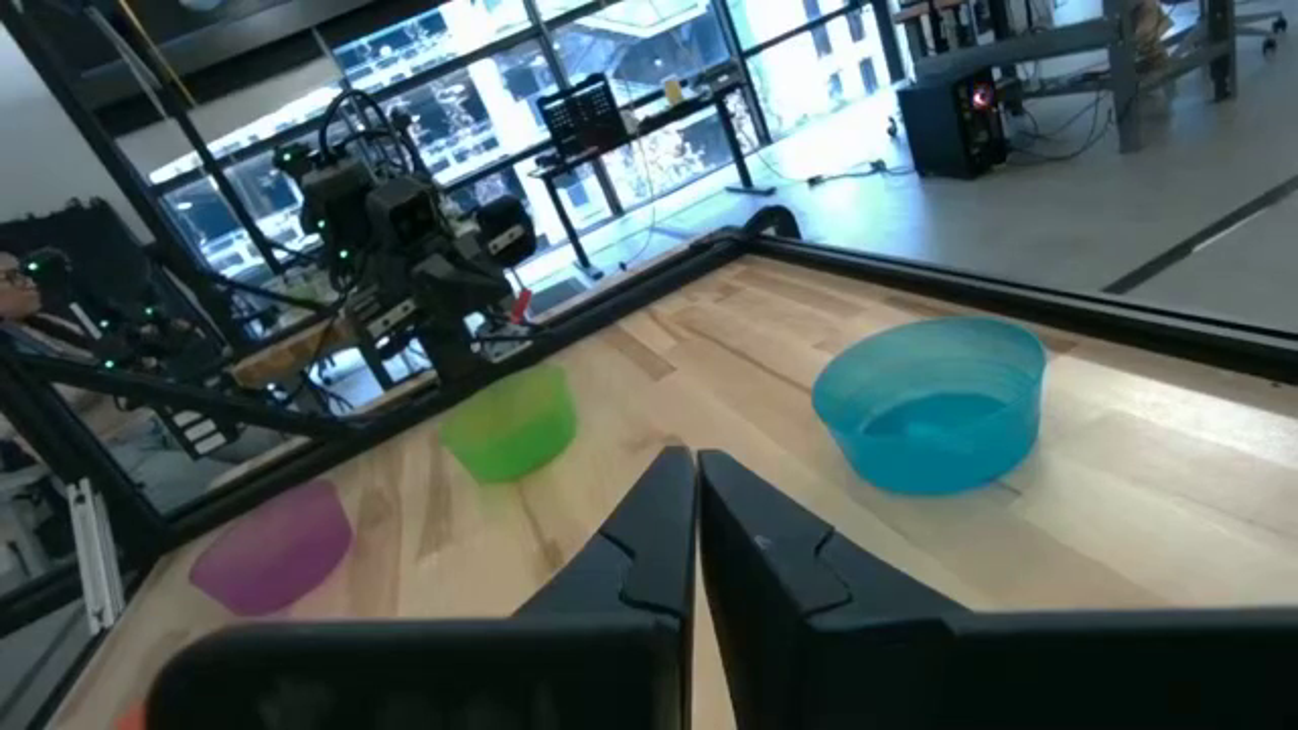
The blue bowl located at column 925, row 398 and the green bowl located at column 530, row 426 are 29.0 cm apart.
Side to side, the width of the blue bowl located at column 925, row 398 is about 11.2 cm.
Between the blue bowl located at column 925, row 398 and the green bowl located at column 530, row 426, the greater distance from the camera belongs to the green bowl.
